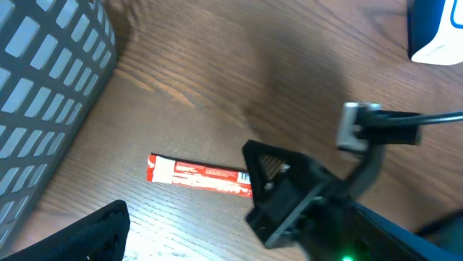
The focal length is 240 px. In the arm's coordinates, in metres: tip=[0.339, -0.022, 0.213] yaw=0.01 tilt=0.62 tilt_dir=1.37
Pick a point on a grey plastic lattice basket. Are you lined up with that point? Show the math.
Grey plastic lattice basket: pixel (58, 50)
Where the gripper would land if lowered straight down: (207, 181)
Error right in the image: about -0.132 m
Error up in the image: about 0.114 m
Image right, in the arm's axes = (cos(yaw), sin(yaw)) = (cos(0.01), sin(0.01)) = (1.000, 0.010)
Image up, in the arm's axes = (-sin(yaw), cos(yaw)) = (-0.010, 1.000)
Move = error right * image right + error up * image up = -0.132 * (1.000, 0.010) + 0.114 * (-0.010, 1.000) = (-0.133, 0.113) m
Goal = tip + move = (0.339, -0.022) + (-0.133, 0.113) = (0.206, 0.091) m
Distance to move = sqrt((-0.133)^2 + 0.113^2) = 0.175 m
Lined up (within 0.02 m)? 0.175 >= 0.02, so no
